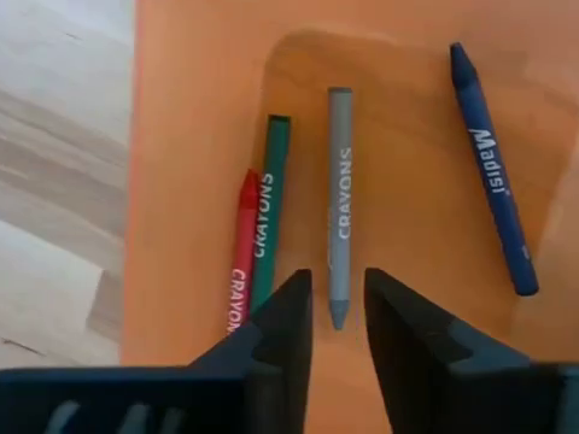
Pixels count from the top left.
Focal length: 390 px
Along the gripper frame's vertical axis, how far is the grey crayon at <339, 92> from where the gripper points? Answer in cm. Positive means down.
-4.9
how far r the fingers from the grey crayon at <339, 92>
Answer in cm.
6.4
